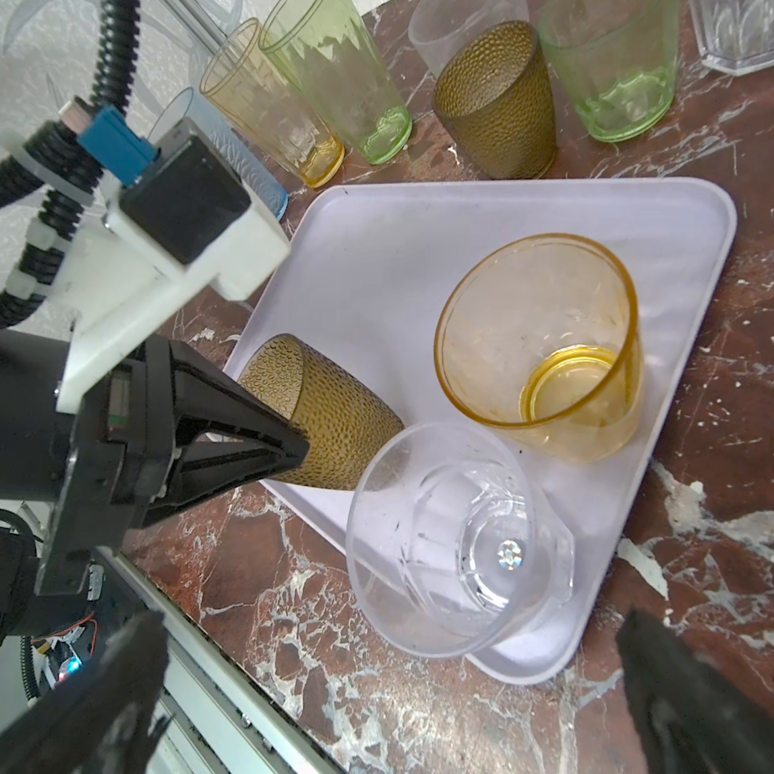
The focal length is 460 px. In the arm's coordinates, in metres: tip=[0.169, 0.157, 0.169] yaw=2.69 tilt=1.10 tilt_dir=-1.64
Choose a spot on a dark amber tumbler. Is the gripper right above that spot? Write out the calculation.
Dark amber tumbler: at (350, 421)
Spot straight below the gripper: (596, 643)
Gap right in the image ≈ -0.094 m
Gap up in the image ≈ 0.100 m
Image right, in the arm's axes = (cos(yaw), sin(yaw)) = (cos(2.69), sin(2.69)) = (-0.900, 0.436)
Image up, in the arm's axes = (-sin(yaw), cos(yaw)) = (-0.436, -0.900)
Move = gap right × image right + gap up × image up = -0.094 × (-0.900, 0.436) + 0.100 × (-0.436, -0.900) = (0.041, -0.131) m
Goal = tip + move = (0.169, 0.157) + (0.041, -0.131) = (0.210, 0.026) m
Distance to move = √(0.041² + (-0.131)²) = 0.137 m
Lined up (within 0.02 m)? 0.137 ≥ 0.02, so no
